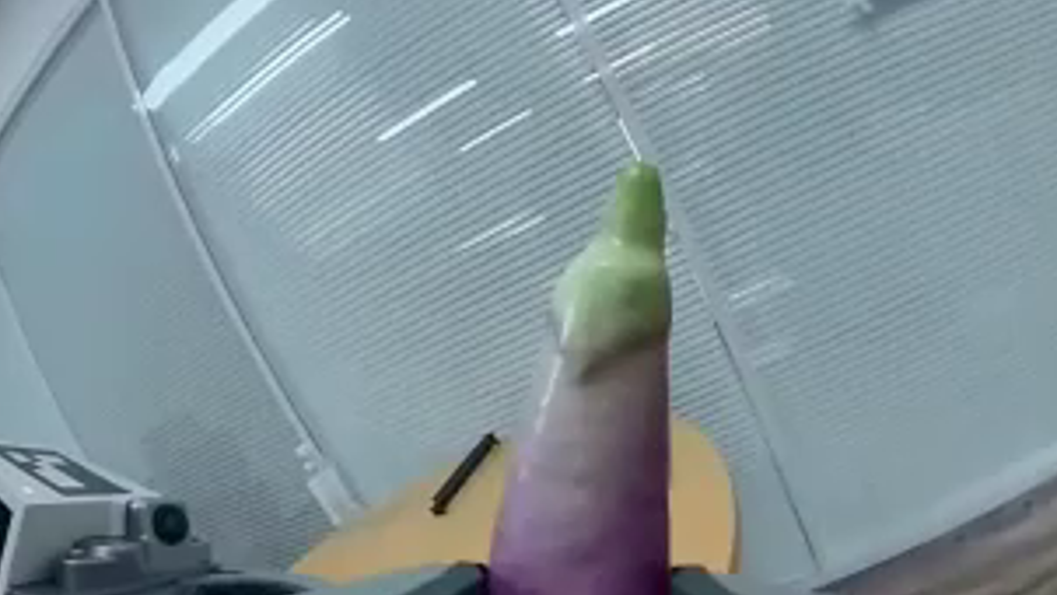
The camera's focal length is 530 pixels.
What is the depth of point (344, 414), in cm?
127.7
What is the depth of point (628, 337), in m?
0.110
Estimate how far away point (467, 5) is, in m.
1.007
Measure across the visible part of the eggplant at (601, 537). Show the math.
True span ≈ 3.7 cm
Endpoints: (491, 537), (670, 537)
Span in pixels = 670 - 491 = 179 px
